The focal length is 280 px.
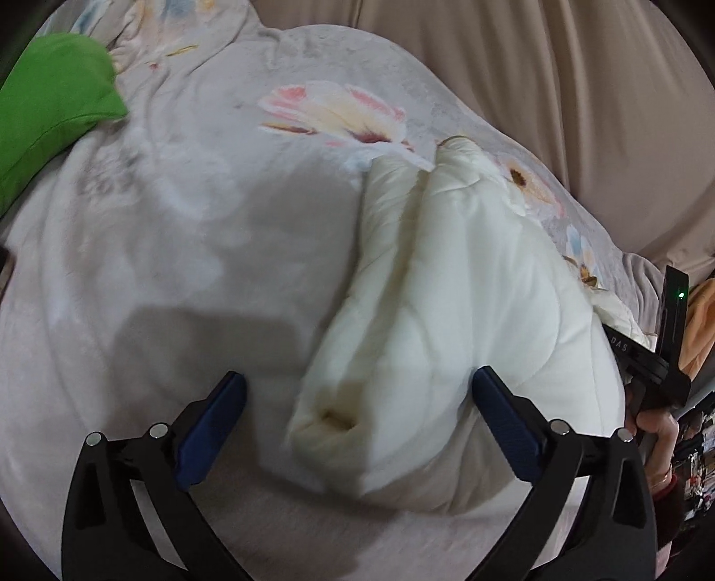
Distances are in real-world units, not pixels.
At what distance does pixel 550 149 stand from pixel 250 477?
719 mm

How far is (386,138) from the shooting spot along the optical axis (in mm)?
281

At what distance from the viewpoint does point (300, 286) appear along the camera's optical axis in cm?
14.5

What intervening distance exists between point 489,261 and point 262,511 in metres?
0.152

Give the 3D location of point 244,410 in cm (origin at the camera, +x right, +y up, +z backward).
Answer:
(-4.8, -5.2, -10.7)

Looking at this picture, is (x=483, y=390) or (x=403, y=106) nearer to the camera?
(x=483, y=390)

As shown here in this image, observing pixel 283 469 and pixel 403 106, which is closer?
pixel 283 469

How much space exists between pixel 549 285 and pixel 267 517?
0.175 metres

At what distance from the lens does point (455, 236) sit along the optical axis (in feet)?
0.371

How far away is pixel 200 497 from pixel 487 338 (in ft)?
0.478

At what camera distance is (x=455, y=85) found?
42.6cm

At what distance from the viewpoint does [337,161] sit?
22.4 cm

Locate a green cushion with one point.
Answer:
(49, 102)

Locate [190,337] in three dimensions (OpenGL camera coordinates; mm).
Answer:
(-78, -22, -114)

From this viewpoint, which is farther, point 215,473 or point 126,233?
point 126,233

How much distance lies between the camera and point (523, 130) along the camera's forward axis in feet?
1.452

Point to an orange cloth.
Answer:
(701, 322)

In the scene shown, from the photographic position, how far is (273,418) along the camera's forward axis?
0.109 meters

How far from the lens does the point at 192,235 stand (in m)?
0.138

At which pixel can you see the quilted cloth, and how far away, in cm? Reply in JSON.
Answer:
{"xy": [447, 313], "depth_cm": 10.3}
